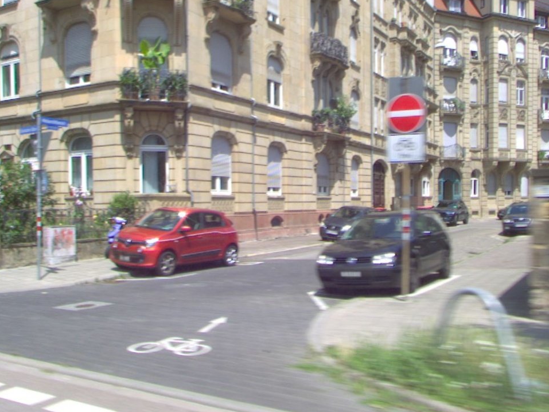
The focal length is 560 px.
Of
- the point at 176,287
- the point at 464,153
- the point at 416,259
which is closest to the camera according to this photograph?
the point at 416,259

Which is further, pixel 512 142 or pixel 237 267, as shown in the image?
pixel 512 142

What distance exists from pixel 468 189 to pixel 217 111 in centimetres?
3380

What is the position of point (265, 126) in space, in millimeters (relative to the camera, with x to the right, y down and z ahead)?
(-369, -3249, 24036)

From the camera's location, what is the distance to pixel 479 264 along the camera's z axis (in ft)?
51.6

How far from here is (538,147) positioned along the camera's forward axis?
172 ft

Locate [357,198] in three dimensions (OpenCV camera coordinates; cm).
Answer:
(485, -43, 3310)

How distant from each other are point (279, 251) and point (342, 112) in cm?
1210

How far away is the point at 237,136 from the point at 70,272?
10.2m

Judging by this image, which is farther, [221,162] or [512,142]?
[512,142]

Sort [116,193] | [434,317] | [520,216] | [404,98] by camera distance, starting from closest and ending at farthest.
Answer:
[434,317] → [404,98] → [116,193] → [520,216]

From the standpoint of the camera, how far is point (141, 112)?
63.3 feet

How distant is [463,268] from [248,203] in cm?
1023

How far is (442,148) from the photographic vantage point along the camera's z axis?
155 feet

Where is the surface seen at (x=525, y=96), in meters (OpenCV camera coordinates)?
(22.18, -9.32, 50.26)

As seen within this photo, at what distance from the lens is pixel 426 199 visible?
149 feet

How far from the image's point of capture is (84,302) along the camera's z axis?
382 inches

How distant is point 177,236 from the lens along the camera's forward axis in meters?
13.7

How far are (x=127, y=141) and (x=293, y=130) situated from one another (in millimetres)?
9223

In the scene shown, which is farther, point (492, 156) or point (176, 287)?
point (492, 156)

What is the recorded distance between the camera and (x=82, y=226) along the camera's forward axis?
16.3 m

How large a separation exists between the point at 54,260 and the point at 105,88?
7071mm

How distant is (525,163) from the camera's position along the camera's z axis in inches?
1987
